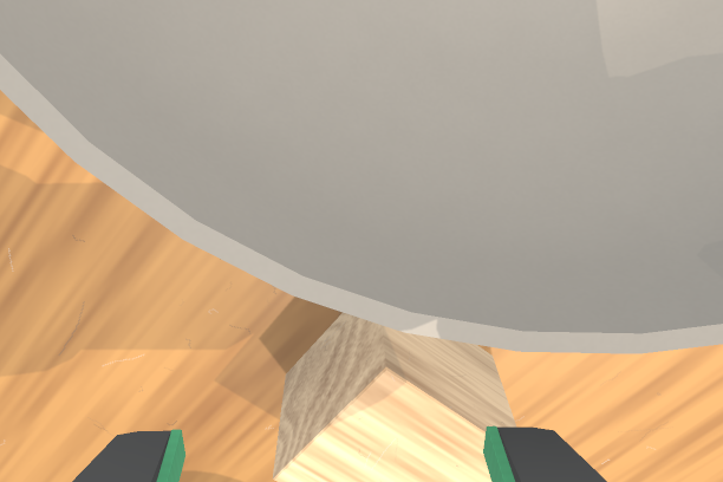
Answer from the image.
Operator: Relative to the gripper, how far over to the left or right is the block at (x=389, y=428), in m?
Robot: right 0.011 metres
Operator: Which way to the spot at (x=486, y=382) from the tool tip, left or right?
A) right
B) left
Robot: A) right
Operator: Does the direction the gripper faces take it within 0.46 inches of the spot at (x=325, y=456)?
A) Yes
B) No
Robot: B) No
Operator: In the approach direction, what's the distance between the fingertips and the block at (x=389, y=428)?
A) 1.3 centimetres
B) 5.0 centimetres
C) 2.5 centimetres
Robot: C) 2.5 centimetres
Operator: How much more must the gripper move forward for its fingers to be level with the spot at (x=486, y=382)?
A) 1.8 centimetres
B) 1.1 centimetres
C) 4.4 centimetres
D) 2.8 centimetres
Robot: C) 4.4 centimetres
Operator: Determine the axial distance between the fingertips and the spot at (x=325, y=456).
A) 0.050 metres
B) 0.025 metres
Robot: B) 0.025 metres
